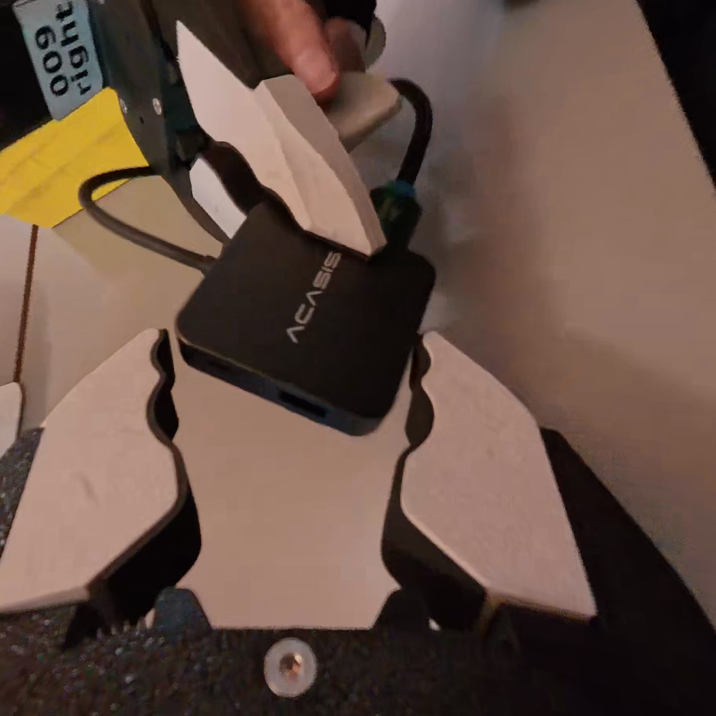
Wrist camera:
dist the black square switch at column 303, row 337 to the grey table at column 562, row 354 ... 11.6 centimetres
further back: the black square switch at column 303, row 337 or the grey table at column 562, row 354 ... the grey table
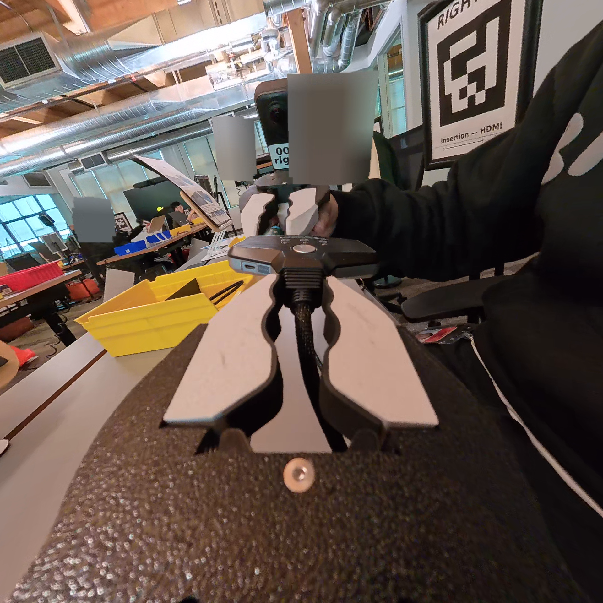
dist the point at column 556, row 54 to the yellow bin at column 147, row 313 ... 329.9 centimetres
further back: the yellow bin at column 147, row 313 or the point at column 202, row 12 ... the point at column 202, row 12
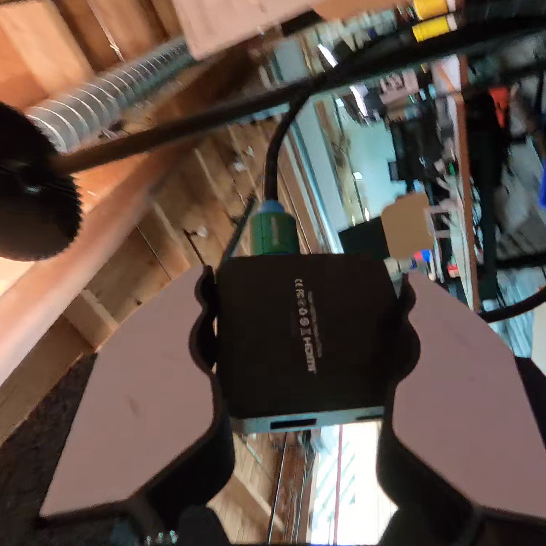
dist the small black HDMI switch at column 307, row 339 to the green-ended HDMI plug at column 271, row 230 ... 4.6 centimetres
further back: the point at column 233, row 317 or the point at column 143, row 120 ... the point at column 143, row 120
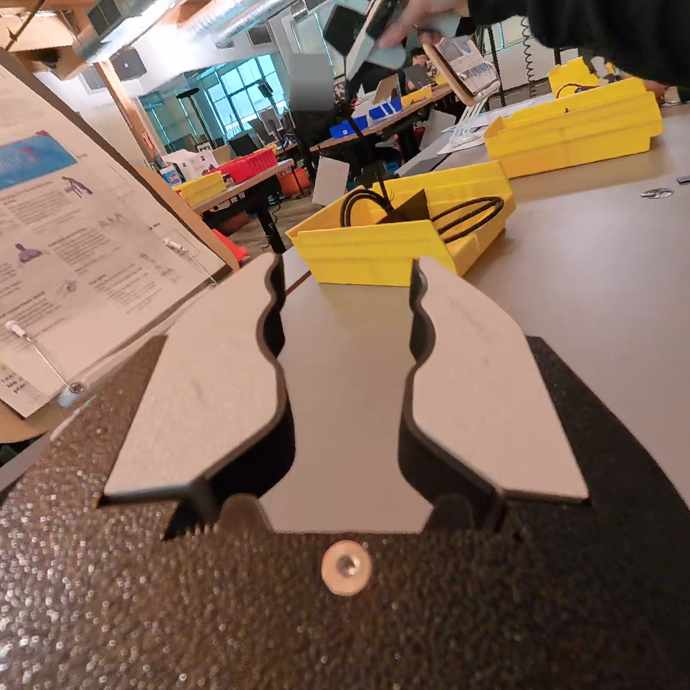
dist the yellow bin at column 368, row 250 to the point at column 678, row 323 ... 34.9 centimetres
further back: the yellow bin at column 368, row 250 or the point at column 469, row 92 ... the point at column 469, row 92
